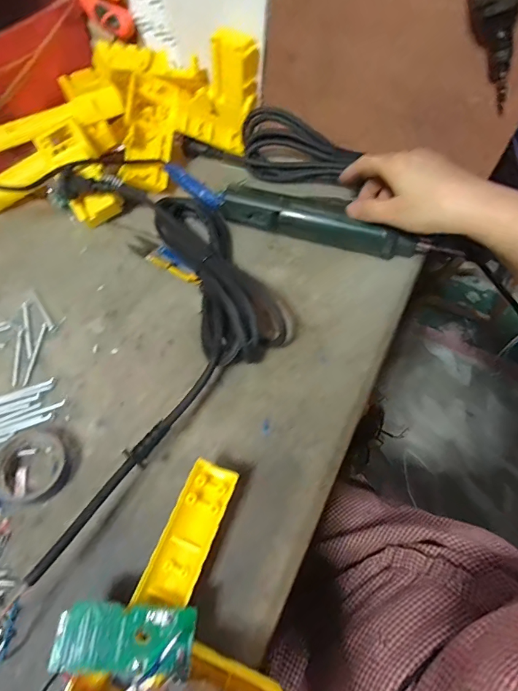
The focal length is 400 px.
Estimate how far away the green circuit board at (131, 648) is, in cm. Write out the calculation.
Edges: (54, 638), (191, 648)
True size across the line of sight ≈ 8.0 cm
Size in pixels = √((191 - 54)² + (648 - 638)²) = 137 px
Depth = focal length × true size / size in pixels = 400 × 8.0 / 137 = 23.4 cm
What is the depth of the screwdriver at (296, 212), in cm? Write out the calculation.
Edges: (177, 185), (460, 251)
True size across the line of sight ≈ 30.5 cm
Size in pixels = √((460 - 177)² + (251 - 185)²) = 291 px
Depth = focal length × true size / size in pixels = 400 × 30.5 / 291 = 41.9 cm
